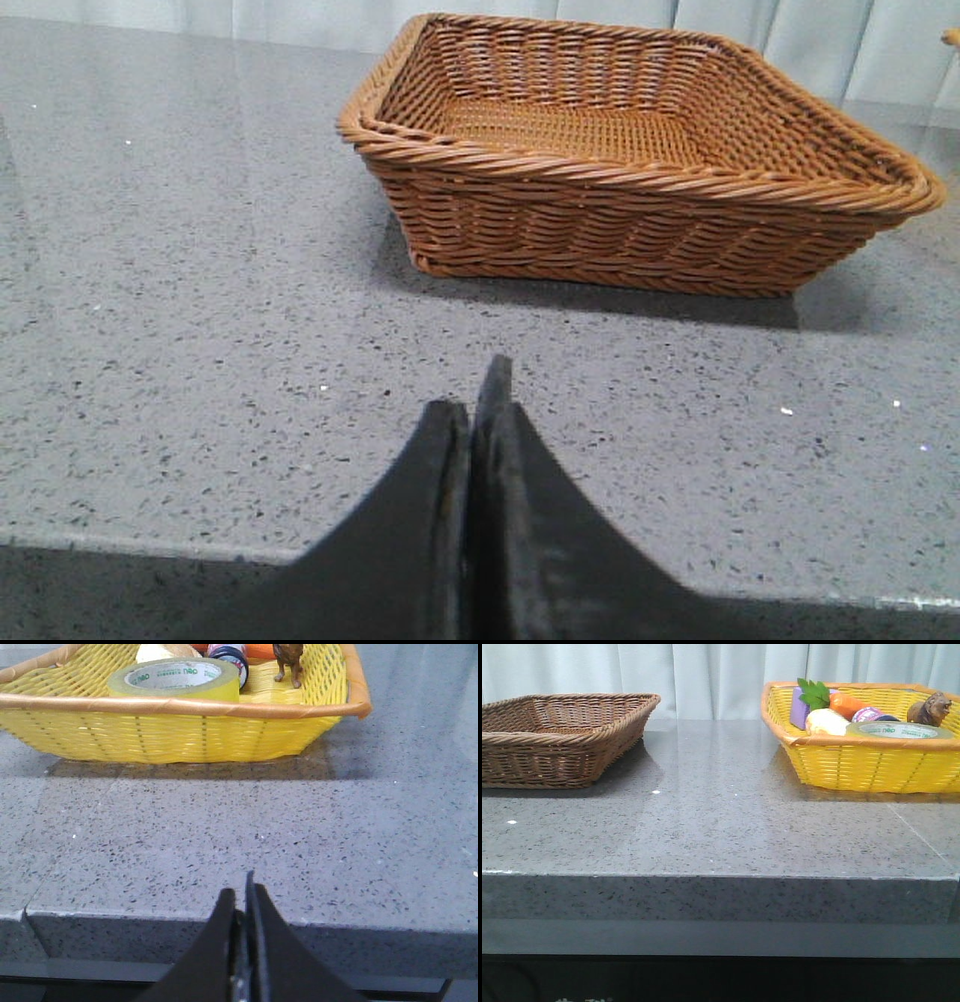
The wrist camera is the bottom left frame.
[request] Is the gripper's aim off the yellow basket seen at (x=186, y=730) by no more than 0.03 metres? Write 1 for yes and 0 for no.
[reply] 0
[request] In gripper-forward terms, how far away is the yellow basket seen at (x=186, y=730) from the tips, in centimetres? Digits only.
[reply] 17
